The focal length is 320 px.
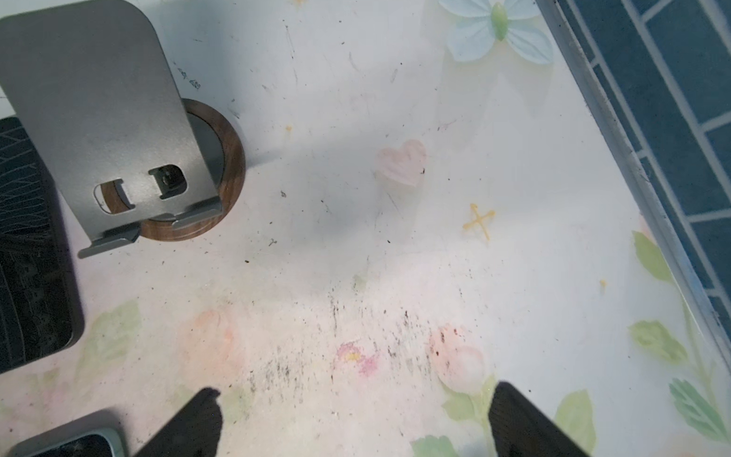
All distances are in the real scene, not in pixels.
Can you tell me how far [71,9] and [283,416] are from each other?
0.225 meters

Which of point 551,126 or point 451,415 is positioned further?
point 551,126

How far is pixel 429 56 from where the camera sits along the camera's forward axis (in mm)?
249

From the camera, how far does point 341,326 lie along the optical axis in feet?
0.694

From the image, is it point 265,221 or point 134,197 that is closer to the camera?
point 134,197

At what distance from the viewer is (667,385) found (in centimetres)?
23.1

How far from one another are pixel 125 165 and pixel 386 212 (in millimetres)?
155

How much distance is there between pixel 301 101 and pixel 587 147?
0.221 meters

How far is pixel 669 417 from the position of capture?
0.227 metres

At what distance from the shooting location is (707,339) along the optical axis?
0.239 m

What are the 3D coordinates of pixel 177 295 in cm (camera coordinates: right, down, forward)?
(-12.3, 4.1, 20.3)

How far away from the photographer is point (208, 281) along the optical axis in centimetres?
20.6

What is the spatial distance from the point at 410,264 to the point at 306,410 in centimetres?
11.0

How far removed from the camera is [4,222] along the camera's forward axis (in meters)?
0.192

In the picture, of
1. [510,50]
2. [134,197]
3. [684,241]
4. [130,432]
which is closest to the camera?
[134,197]

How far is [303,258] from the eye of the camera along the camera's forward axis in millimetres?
215

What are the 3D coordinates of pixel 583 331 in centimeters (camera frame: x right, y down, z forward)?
(15.1, 6.7, 22.9)

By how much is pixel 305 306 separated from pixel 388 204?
8.7 centimetres

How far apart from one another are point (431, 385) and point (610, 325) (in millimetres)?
134

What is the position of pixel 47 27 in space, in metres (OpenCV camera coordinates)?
(-0.138, -0.081, 0.129)

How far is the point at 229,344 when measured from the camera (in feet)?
0.663

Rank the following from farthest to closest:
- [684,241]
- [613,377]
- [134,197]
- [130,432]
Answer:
[684,241], [613,377], [130,432], [134,197]
